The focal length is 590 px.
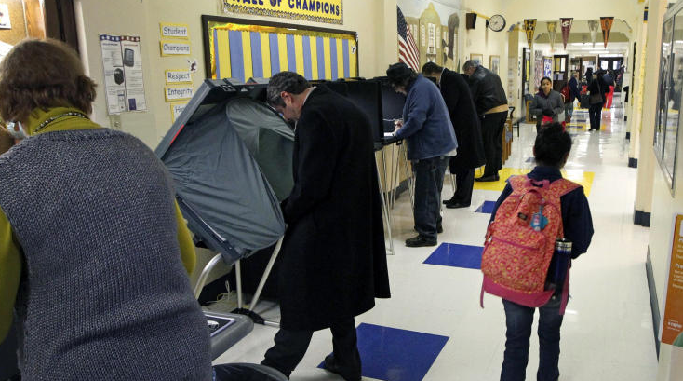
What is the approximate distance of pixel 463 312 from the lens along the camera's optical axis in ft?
12.1

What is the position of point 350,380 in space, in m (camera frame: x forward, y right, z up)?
(2.89, 0.04, -0.93)

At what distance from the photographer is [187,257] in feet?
4.81

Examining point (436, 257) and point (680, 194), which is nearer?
point (680, 194)

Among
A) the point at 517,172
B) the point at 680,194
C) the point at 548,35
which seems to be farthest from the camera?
the point at 548,35

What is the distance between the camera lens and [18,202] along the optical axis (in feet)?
3.62

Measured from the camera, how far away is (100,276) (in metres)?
1.14

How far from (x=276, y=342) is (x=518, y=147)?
9173mm

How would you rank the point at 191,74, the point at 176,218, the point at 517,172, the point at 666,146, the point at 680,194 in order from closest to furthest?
the point at 176,218, the point at 680,194, the point at 666,146, the point at 191,74, the point at 517,172

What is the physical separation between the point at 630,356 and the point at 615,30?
20.8 m

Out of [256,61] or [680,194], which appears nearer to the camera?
[680,194]

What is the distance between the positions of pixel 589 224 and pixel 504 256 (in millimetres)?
338

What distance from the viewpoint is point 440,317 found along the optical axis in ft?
11.9

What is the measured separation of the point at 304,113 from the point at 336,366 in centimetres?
130

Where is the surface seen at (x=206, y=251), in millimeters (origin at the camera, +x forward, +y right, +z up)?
(4171, -938, -428)

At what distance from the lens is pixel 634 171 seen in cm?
812

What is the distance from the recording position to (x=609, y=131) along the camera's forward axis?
13.6 meters

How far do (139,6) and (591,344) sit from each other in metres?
3.14

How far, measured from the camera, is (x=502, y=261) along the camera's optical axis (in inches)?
82.9

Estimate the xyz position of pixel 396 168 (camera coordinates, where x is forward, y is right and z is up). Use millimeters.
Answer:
(6579, 619, 247)

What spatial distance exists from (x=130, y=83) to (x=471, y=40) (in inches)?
352

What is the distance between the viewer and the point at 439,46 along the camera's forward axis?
29.5ft

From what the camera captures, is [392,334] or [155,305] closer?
[155,305]
